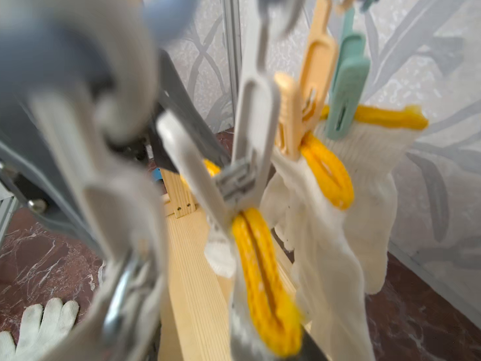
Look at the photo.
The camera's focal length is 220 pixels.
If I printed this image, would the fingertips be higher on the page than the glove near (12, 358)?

yes

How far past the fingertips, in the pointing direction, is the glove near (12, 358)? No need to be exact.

127mm

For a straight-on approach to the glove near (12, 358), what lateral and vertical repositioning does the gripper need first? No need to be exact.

left: 310mm / down: 284mm

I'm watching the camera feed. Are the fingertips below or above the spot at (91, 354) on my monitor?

above

